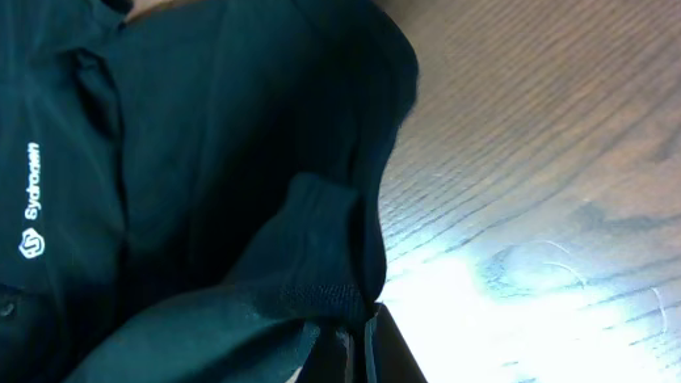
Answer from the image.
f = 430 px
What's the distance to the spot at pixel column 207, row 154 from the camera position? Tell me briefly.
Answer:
Roughly 29.7 cm from the viewpoint.
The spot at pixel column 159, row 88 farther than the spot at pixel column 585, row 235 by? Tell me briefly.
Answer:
The spot at pixel column 159, row 88 is 4.2 cm farther back.
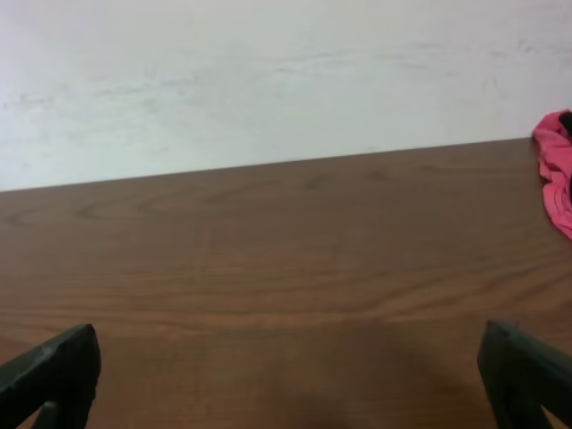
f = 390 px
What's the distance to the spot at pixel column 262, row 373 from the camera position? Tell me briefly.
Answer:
Roughly 28.6 cm from the viewpoint.
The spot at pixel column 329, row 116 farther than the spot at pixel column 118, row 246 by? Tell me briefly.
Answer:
The spot at pixel column 329, row 116 is 11.1 cm farther back.
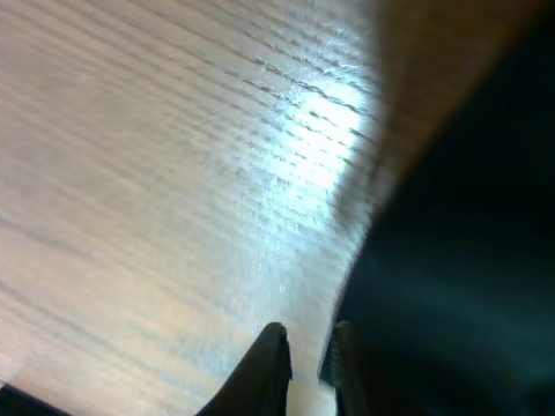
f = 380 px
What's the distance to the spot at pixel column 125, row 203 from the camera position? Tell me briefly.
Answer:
Roughly 14.0 cm from the viewpoint.
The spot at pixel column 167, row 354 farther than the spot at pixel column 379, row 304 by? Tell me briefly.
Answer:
The spot at pixel column 167, row 354 is 6.6 cm farther back.
